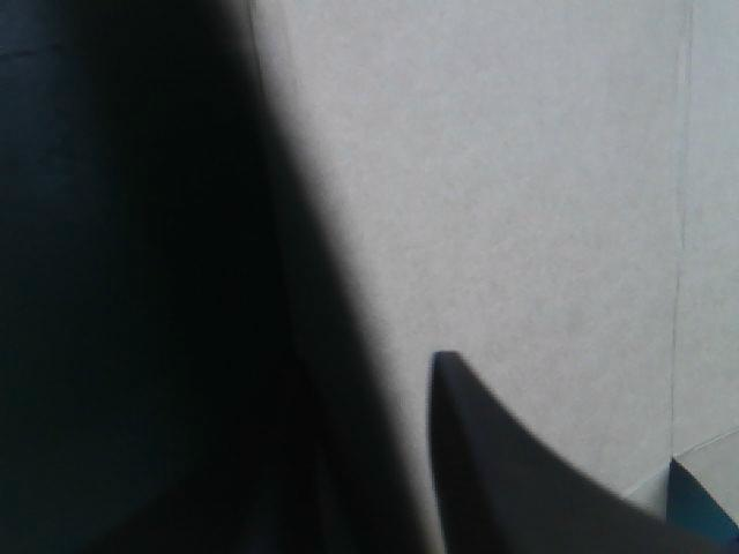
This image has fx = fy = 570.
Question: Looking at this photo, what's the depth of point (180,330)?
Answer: 5.5 inches

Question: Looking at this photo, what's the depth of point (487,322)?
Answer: 7.5 inches

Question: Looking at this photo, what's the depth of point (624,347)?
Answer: 9.3 inches

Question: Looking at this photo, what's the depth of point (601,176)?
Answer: 8.3 inches

